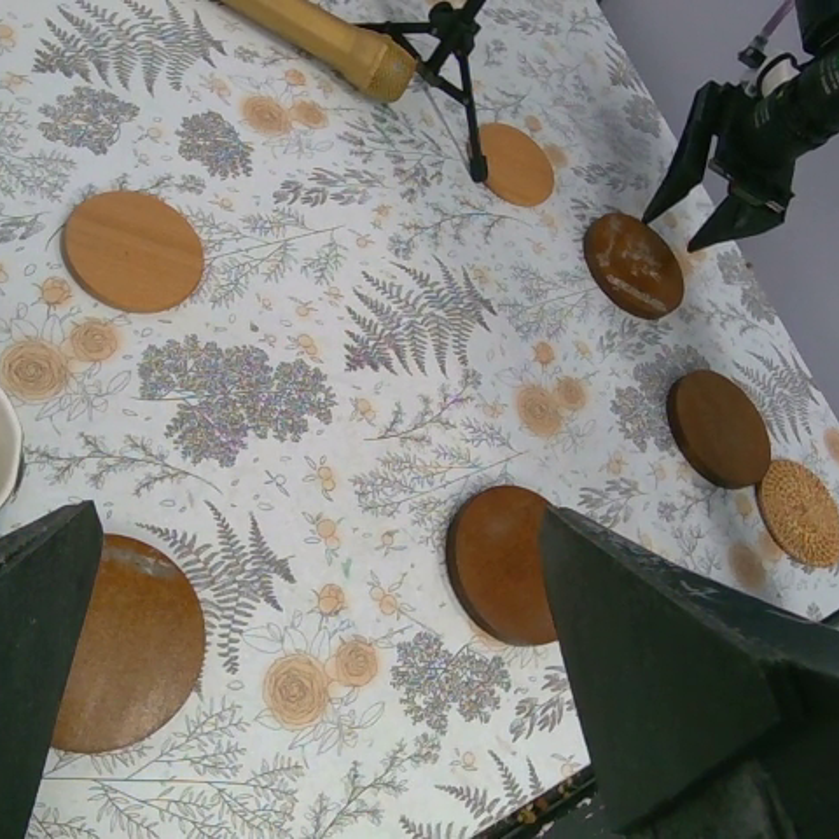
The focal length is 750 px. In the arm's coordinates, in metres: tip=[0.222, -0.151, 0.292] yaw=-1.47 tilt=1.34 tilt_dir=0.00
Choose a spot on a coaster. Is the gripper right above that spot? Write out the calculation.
Coaster: at (140, 647)
Where the gripper would land: (103, 682)
Gap right in the picture ≈ 0.016 m
Gap up in the picture ≈ 0.018 m
Picture right, in the arm's axes = (cos(yaw), sin(yaw)) = (cos(-1.47), sin(-1.47)) = (0.101, -0.995)
Picture up, in the arm's axes = (-sin(yaw), cos(yaw)) = (0.995, 0.101)
Move = gap right · picture right + gap up · picture up = 0.016 · (0.101, -0.995) + 0.018 · (0.995, 0.101) = (0.020, -0.014) m
Target = tip + move = (0.222, -0.151) + (0.020, -0.014) = (0.242, -0.165) m
Distance to move = √(0.020² + (-0.014)²) = 0.024 m
Lined up (within 0.02 m)? 0.024 ≥ 0.02, so no
